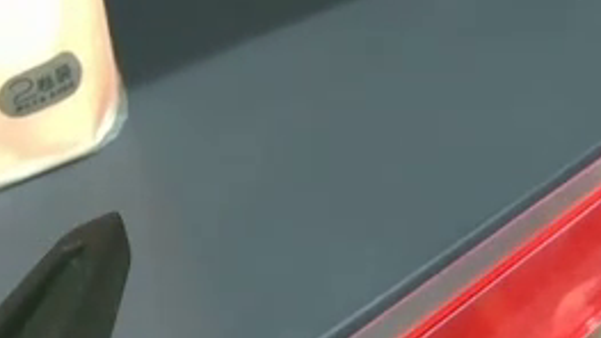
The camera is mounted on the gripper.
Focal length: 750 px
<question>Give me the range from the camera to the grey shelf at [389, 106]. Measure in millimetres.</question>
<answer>It's about 241 mm away.</answer>
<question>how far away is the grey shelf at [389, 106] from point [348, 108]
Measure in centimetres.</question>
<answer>Straight line: 1.3 cm.</answer>
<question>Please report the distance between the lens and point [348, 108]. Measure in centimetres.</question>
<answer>Depth: 24.4 cm.</answer>
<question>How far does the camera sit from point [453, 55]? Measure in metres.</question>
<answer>Roughly 0.265 m.</answer>
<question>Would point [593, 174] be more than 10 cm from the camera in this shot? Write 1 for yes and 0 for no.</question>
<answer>1</answer>
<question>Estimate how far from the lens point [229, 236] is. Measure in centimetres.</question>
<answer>Roughly 19.7 cm from the viewpoint.</answer>
